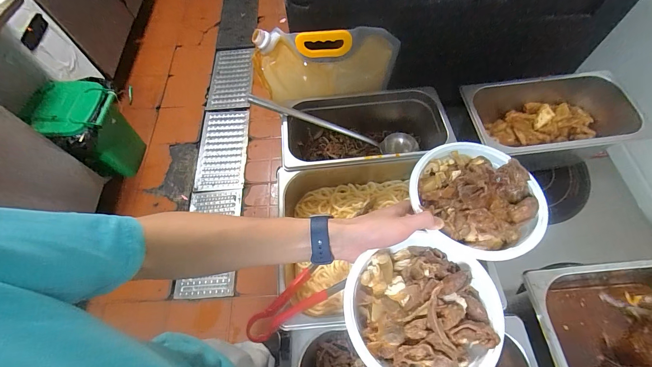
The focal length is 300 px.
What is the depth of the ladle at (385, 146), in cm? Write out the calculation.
Endpoints: (250, 102), (418, 145)
Actual size: about 36.1 cm
Size in the image = sqrt((418 - 250)^2 + (145 - 102)^2) = 173 px
Depth = focal length * actual size / size in the image = 300 * 36.1 / 173 = 62.6 cm
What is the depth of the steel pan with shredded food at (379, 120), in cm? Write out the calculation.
Endpoints: (280, 137), (448, 118)
Actual size: about 34.8 cm
Size in the image = sqrt((448 - 280)^2 + (137 - 118)^2) = 169 px
Depth = focal length * actual size / size in the image = 300 * 34.8 / 169 = 61.8 cm
